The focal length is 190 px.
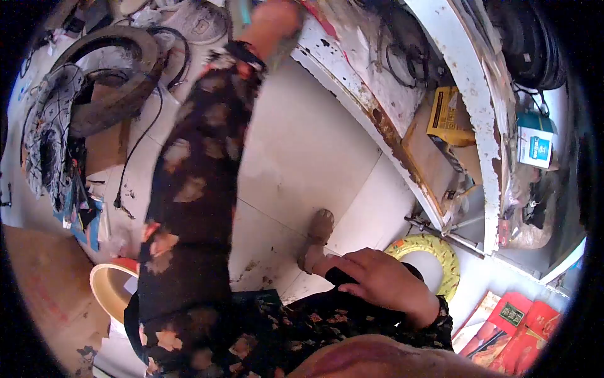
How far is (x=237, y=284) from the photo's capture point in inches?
25.32

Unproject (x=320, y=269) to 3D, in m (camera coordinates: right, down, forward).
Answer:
(0.082, 0.293, 0.611)

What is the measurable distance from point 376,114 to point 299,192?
0.351m

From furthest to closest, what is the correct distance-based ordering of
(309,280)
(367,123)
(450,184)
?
(309,280)
(450,184)
(367,123)

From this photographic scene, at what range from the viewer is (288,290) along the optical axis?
745 mm

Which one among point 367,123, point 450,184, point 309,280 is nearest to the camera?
point 367,123

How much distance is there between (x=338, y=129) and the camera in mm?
597

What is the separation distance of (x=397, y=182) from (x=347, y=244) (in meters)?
0.365

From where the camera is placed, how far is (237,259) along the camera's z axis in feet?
2.040

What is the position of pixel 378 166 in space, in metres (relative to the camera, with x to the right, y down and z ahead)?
(0.348, -0.067, 0.760)

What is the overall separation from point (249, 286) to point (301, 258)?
0.780ft

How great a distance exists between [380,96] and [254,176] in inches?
16.59

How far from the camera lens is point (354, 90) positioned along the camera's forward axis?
39.0 cm

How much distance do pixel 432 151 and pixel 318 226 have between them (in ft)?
1.588

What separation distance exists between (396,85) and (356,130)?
8.74 inches

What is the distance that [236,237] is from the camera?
1.973 ft

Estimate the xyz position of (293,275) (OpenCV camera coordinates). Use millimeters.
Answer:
(-11, 375, 730)

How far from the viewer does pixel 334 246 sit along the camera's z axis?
764 mm

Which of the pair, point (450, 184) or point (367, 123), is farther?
point (450, 184)

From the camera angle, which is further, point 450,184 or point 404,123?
point 450,184

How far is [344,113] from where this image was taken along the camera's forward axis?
57.9 centimetres

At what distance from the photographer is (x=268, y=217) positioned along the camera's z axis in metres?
0.632
